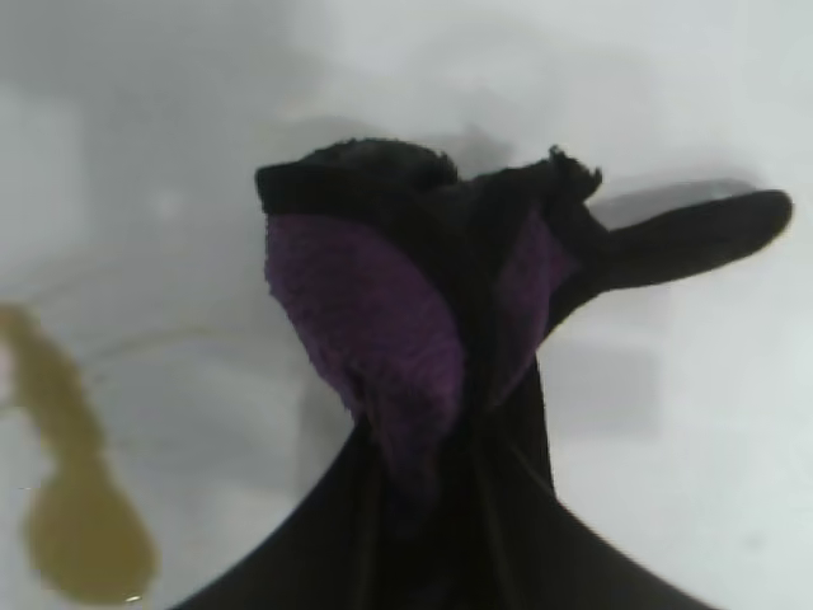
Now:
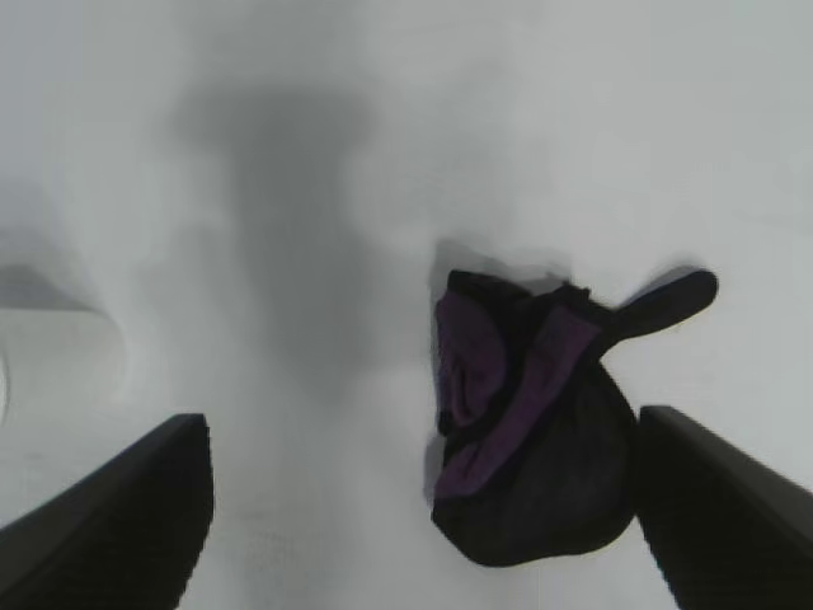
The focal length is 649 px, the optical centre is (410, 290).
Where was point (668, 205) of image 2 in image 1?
[698, 324]
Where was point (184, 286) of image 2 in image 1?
out of view
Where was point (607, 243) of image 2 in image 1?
[600, 387]
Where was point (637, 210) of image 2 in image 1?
[646, 332]
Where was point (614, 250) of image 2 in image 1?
[611, 399]
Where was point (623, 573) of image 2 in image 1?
out of view
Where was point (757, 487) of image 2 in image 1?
on the gripper
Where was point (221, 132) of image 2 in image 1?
out of view
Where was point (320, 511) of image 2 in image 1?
out of view
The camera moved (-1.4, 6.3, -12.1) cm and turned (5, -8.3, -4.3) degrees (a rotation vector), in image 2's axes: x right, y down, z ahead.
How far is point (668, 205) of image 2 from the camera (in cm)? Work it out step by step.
In image 1: (698, 324)
Lens distortion: small
Without the rotation = (698, 324) rotated by (-5, 8.3, 4.3) degrees = (817, 414)
Disparity in y = 414 − 205 = 209 px
Pixels from centre = 414 − 290 = 124 px
Depth = (focal length × move down − pixels from centre × move ahead) / disparity = (649 × 6.3 − 124 × (-12.1)) / 209 = (4088.7 − (-1500.4)) / 209 = 5589.1 / 209 = 26.7 cm
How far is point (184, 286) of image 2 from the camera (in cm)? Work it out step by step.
In image 1: out of view, so can't triangulate
Depth by eye ≈ 33.6 cm
